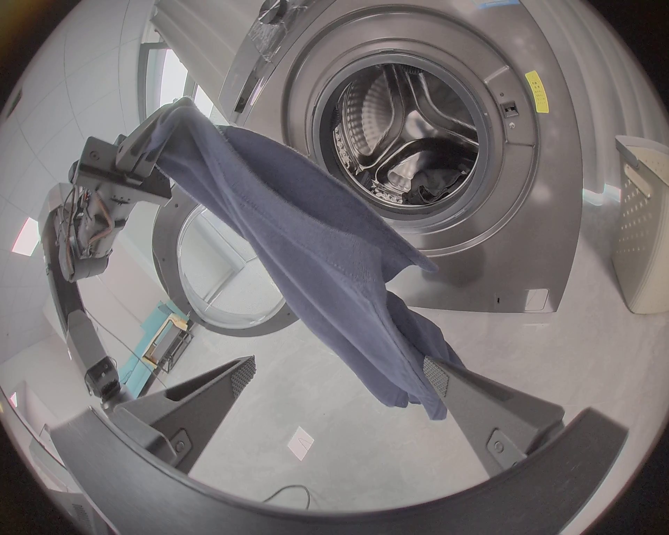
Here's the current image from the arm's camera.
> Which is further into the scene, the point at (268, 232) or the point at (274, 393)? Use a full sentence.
Of the point at (268, 232) and the point at (274, 393), the one with the larger depth is the point at (274, 393).
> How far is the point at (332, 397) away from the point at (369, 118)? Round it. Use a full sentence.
The point at (332, 397) and the point at (369, 118) sit about 34 inches from each other.
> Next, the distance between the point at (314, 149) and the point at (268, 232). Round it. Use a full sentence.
The distance from the point at (314, 149) to the point at (268, 232) is 12 inches.
